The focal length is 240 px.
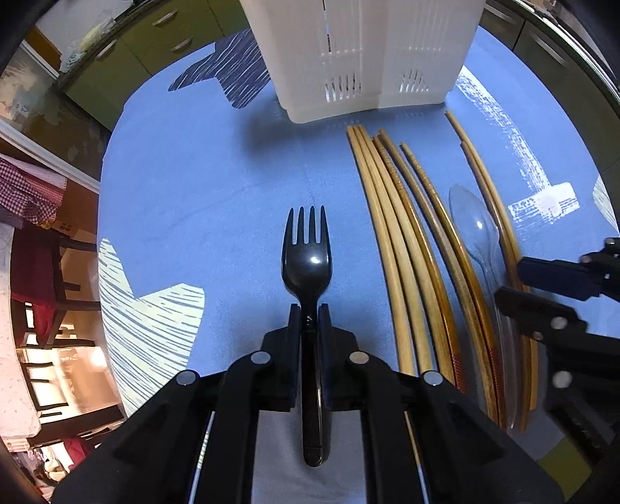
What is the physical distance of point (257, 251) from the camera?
14.3 cm

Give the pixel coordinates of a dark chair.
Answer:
(42, 271)

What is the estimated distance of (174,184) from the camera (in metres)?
0.165

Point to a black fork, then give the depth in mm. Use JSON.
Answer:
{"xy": [305, 264], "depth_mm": 128}

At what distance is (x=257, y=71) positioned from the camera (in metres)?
0.180

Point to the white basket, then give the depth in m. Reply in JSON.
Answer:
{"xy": [360, 58], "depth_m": 0.101}

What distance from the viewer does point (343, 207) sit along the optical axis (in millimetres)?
141

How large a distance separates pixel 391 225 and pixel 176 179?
0.164 meters

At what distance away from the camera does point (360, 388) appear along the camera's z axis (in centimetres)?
6.9

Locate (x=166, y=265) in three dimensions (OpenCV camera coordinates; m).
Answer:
(-0.103, 0.009, 0.152)

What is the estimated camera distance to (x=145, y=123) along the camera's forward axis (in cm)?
19.5

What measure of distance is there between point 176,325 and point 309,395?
0.331ft

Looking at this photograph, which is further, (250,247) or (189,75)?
(189,75)

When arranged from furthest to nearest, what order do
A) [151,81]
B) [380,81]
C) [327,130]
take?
[151,81] → [327,130] → [380,81]

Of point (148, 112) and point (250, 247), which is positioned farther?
point (148, 112)

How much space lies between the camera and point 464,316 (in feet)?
0.382

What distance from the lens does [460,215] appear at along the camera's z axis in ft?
0.423

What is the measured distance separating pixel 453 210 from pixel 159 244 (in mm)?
209

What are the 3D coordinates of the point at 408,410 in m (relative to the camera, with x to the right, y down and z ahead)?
(0.035, 0.055, 0.065)

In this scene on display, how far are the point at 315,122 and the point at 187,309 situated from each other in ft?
0.522

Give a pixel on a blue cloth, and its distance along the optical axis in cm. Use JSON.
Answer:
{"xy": [217, 202], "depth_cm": 15.4}
